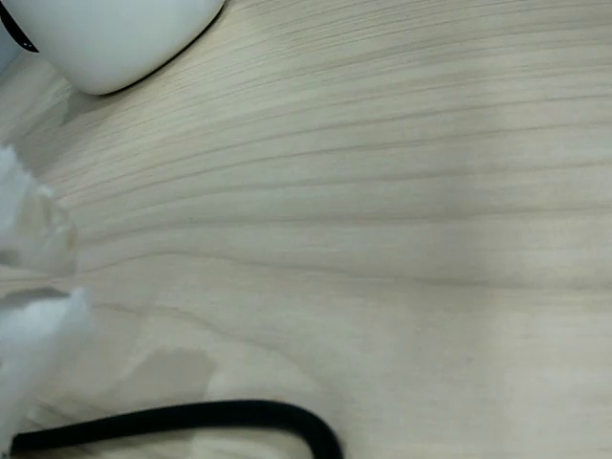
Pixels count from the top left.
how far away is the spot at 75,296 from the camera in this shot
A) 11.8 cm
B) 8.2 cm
A
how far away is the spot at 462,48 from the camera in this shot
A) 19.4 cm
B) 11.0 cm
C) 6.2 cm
B
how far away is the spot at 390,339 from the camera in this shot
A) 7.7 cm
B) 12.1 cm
A
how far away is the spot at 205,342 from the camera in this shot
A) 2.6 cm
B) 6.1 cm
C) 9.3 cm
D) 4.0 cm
C
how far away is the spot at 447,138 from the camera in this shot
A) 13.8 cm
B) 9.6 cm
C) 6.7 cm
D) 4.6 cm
B
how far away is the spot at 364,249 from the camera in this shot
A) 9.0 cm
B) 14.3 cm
A
